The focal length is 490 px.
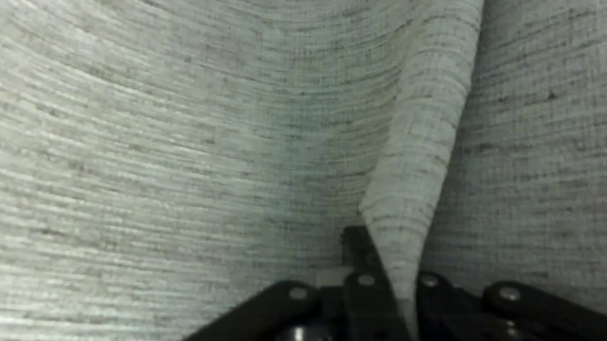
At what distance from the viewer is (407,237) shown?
0.441 feet

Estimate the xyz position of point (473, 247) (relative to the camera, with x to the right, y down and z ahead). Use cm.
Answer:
(5.1, 2.3, 15.0)

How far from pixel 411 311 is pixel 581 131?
68 millimetres

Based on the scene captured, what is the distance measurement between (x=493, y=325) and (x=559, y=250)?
46mm

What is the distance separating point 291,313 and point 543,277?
7.2cm

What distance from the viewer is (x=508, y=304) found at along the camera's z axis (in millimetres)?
117

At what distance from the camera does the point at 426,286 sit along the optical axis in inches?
4.93

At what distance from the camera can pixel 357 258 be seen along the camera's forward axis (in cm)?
13.7

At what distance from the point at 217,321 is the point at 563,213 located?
9.6 centimetres

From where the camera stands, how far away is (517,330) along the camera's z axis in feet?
0.38

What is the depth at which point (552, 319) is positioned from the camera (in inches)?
4.36

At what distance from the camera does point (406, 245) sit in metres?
0.13

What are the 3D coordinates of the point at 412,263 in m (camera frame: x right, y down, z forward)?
(0.029, 0.025, 0.132)

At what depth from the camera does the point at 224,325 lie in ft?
0.34
